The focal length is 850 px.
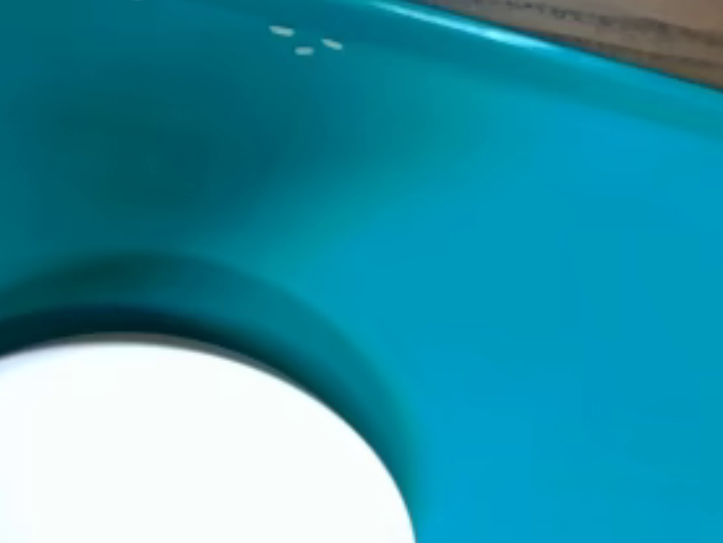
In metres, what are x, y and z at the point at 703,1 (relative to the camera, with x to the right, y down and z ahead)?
(0.099, -0.078, 0.239)

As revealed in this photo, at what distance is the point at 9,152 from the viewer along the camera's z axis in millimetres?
238

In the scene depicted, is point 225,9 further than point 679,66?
No

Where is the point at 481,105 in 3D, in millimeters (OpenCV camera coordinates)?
(35, -49, 245)

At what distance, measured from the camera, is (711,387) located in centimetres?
29.5

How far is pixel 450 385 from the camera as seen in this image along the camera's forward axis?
0.933 ft

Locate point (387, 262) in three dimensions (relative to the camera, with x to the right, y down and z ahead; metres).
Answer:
(0.008, -0.003, 0.264)

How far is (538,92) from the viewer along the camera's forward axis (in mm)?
244

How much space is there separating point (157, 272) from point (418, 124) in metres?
0.090

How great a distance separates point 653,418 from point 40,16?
23.5 cm

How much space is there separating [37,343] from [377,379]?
105 mm

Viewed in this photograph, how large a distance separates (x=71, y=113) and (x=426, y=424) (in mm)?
151

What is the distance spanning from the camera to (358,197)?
25.4 cm

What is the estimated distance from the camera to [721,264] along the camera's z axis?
275mm

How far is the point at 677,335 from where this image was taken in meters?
0.285

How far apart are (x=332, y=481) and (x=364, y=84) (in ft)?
0.425

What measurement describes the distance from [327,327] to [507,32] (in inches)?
4.18

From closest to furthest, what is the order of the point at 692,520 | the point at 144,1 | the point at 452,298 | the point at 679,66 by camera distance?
the point at 144,1 < the point at 679,66 < the point at 452,298 < the point at 692,520

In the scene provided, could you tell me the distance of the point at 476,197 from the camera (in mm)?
257

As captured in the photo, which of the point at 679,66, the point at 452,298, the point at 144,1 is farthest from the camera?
the point at 452,298

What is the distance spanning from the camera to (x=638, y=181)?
0.260 metres

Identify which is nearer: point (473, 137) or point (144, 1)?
point (144, 1)
